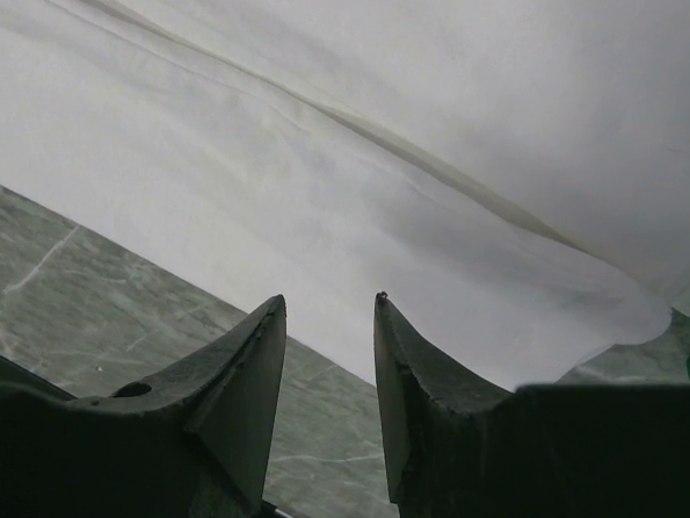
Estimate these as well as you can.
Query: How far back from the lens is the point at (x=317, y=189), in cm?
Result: approx. 18.5 centimetres
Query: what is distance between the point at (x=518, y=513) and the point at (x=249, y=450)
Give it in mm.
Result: approx. 76 millimetres
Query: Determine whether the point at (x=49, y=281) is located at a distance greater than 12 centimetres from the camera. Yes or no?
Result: yes
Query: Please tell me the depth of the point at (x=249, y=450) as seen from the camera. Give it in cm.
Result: approx. 10.0 centimetres
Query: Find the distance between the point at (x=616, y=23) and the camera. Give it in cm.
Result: approx. 12.3 centimetres
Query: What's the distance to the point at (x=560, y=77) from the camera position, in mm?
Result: approx. 135 millimetres
